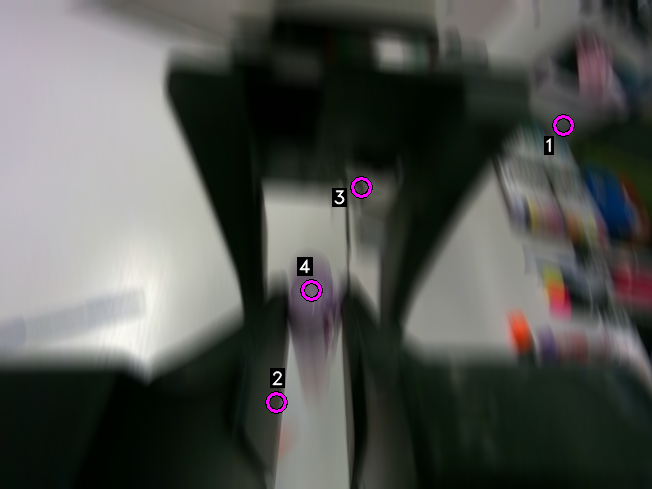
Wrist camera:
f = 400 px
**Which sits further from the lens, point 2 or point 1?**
point 1

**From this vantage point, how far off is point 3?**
about 59.3 centimetres

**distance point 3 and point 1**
about 70.5 centimetres

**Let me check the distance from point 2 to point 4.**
about 3.6 centimetres

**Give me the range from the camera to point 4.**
about 13.1 centimetres

